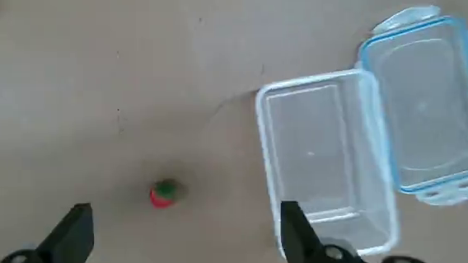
left or right of the jaws: the strawberry seen at (163,194) Answer: left
How far forward, along the gripper's axis, is the strawberry seen at (163,194) from the tips of the jaws, in cm? Answer: about 23.4 centimetres
